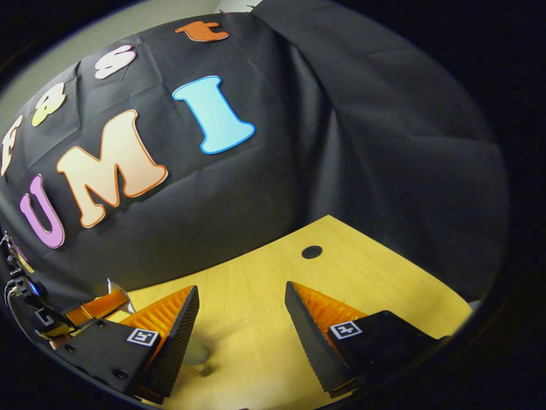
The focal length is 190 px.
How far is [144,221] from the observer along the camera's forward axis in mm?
429

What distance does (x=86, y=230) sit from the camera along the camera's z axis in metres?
0.359

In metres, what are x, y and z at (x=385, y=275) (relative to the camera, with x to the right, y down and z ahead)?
(0.216, 0.141, 0.269)

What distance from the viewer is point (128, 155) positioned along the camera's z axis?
38.8cm

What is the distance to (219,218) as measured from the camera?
0.489 metres

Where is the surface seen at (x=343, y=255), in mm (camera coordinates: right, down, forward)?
(161, 122, 372)

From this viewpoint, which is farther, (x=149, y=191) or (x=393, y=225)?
(x=393, y=225)

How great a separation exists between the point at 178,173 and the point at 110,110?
0.374 m

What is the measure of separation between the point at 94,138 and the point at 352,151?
2.687ft

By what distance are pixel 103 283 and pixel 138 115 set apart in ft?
2.316

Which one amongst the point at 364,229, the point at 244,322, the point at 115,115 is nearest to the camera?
the point at 244,322

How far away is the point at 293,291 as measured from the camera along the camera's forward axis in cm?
13.0

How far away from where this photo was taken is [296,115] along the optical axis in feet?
1.586

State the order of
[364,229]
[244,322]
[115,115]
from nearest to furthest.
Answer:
[244,322], [115,115], [364,229]

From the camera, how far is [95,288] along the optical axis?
0.390 m

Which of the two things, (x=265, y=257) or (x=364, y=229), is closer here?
(x=265, y=257)

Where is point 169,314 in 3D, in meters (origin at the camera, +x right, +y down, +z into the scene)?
(-0.061, 0.079, 0.082)

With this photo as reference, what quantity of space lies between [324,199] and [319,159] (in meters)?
0.139

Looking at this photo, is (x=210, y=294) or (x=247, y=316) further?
(x=210, y=294)

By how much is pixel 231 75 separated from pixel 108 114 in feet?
1.378

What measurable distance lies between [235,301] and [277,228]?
0.890 feet

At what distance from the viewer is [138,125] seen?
385 mm

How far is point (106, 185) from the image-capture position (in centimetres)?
37.1
